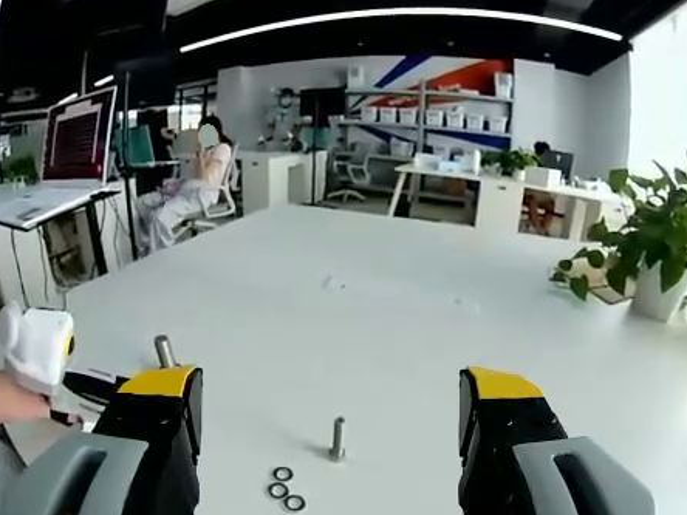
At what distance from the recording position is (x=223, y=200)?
257.8cm

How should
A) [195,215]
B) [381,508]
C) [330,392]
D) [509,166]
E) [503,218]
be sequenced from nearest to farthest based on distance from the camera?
[381,508]
[330,392]
[195,215]
[503,218]
[509,166]

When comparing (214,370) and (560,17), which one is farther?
(560,17)

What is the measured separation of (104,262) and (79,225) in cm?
179.6

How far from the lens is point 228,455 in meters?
0.256

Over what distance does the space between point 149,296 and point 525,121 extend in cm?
532.5

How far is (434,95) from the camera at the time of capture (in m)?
4.720

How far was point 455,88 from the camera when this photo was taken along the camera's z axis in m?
4.640

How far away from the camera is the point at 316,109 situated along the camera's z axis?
4018 mm

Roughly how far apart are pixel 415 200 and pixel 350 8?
2.737 meters

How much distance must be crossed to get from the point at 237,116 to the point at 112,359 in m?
6.613

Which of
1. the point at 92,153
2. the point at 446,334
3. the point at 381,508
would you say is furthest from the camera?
the point at 92,153

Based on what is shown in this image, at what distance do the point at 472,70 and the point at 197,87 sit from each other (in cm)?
533.1

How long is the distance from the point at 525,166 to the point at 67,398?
3.366m

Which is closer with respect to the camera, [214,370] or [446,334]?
[214,370]

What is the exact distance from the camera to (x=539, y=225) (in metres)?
3.210

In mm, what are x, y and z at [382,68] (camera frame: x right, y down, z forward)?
(754, -3314, 5109)

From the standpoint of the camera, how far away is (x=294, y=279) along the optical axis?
63.6cm

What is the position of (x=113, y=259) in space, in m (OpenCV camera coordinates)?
(-1.609, 0.044, 1.908)

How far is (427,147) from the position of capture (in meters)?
5.011

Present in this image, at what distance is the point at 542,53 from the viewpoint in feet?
12.293

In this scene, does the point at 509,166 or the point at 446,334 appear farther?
the point at 509,166

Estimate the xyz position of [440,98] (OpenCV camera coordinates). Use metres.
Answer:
(1.608, -2.531, 4.707)
